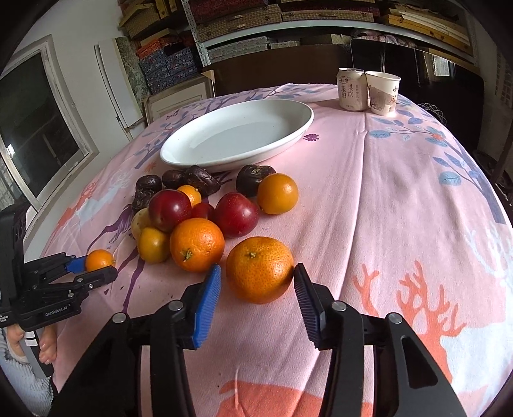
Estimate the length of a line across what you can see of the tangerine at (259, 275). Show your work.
True size ~ 4.3 cm
Edges: (259, 236), (259, 304)
Apparent size = 304 - 236 = 68 px
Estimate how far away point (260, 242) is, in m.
0.126
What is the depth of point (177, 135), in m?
0.332
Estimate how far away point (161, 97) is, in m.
1.134
